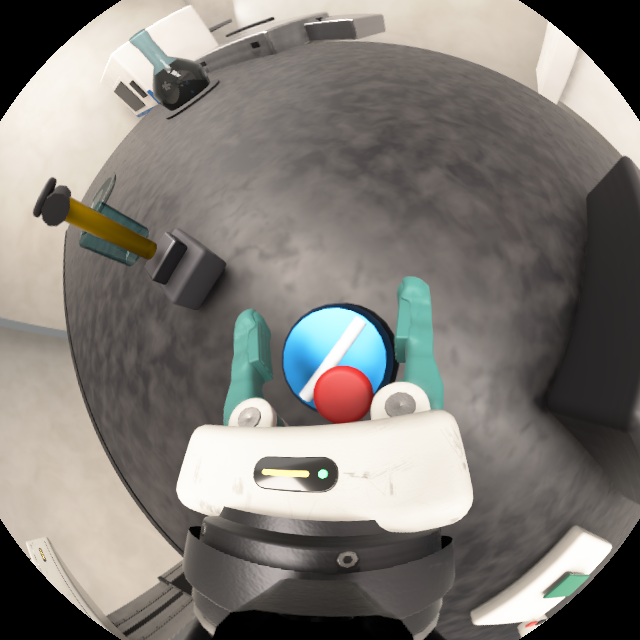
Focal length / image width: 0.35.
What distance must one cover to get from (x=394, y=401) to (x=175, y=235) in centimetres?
31.2

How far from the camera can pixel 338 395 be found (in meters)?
0.083

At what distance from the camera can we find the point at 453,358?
0.627ft

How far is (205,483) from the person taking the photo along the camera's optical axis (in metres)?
0.040

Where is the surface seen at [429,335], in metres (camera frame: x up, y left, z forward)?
(-0.006, -0.042, 0.079)

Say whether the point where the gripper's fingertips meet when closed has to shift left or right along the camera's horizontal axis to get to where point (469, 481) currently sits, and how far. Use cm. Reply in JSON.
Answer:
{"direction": "right", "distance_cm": 2.4}

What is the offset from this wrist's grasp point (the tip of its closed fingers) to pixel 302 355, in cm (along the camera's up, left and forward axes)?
(-3.3, 1.8, 4.3)

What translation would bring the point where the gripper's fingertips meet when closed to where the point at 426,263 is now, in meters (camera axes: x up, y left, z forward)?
(0.052, -0.105, 0.089)

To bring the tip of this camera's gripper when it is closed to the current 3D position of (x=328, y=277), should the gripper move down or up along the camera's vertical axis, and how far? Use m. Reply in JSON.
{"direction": "up", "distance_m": 0.038}

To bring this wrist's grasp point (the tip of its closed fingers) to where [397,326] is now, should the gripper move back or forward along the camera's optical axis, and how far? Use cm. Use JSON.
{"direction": "back", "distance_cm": 3.6}

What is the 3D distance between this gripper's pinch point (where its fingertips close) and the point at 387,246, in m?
0.141

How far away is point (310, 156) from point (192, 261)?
222 mm

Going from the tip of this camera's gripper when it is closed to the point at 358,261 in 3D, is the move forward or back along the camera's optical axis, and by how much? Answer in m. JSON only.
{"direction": "forward", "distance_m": 0.107}

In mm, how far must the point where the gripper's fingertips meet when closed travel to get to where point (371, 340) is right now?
50

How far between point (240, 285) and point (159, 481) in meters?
0.372

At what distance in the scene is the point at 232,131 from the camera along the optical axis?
1.128ft

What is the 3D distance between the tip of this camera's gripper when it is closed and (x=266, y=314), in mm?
138

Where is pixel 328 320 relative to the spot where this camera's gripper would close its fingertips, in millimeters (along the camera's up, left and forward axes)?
(-7, -1, 43)

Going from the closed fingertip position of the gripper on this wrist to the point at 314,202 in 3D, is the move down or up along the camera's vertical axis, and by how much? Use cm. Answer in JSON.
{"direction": "up", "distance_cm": 13.9}

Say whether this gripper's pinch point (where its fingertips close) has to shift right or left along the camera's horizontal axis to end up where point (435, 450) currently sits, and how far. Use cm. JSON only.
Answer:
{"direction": "right", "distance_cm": 1.8}
